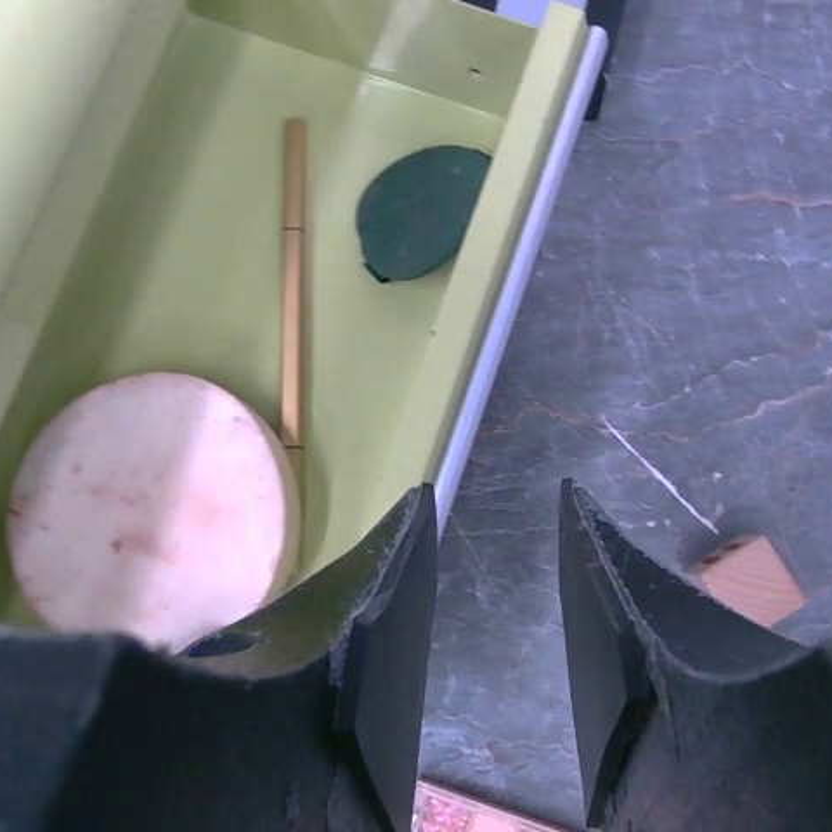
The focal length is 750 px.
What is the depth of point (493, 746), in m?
0.30
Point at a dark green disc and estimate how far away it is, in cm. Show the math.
Location: (413, 215)
Opposite edges: (389, 281), (437, 147)
Apparent span = √((437 − 389)² + (281 − 147)²) = 142 px
Actual span ≈ 5.0 cm
Distance from the camera = focal length × actual span ÷ apparent span = 750 × 5.0 ÷ 142 = 26.4 cm
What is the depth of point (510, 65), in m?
0.23
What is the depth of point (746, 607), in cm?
28.2
